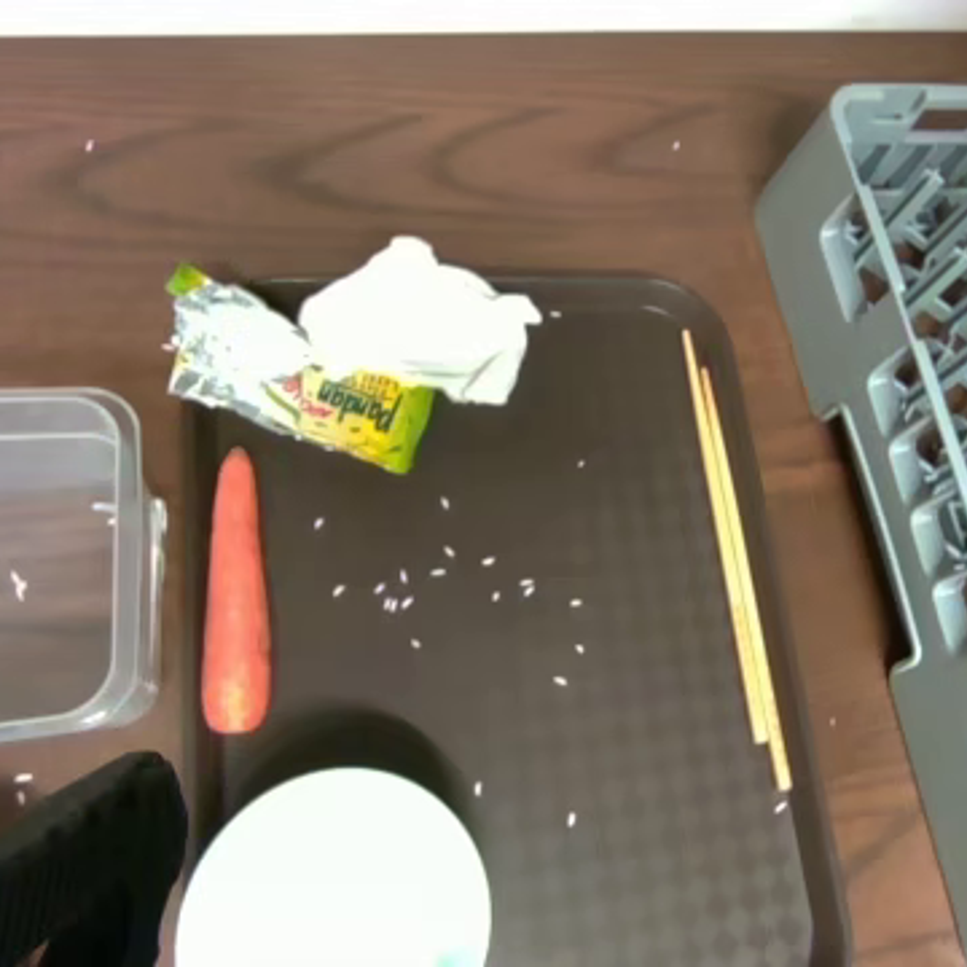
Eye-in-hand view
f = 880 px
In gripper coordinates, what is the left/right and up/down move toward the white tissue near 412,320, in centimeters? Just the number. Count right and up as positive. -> (-9.8, -5.2)
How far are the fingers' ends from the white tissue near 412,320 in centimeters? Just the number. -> 39.4
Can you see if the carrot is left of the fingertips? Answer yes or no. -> yes
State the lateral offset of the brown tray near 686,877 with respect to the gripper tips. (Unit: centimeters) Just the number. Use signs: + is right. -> 4.3
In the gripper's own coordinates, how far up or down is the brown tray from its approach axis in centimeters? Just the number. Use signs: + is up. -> -28.7
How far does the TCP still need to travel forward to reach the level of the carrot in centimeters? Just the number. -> 25.4
